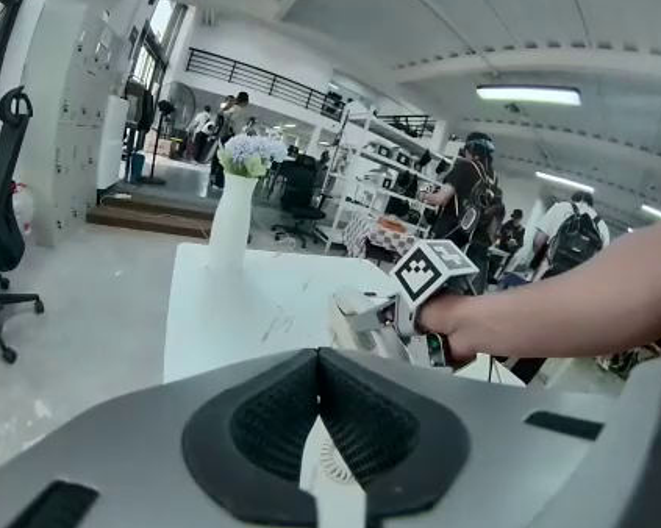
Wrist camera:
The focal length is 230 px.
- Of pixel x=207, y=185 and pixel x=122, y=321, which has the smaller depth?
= pixel x=122, y=321
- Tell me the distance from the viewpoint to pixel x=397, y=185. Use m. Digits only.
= 3.61
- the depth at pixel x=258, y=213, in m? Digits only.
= 3.20
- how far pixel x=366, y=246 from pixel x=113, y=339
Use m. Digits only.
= 2.15
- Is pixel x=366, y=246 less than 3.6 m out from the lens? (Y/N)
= Y
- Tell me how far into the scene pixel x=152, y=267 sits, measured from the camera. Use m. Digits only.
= 1.60
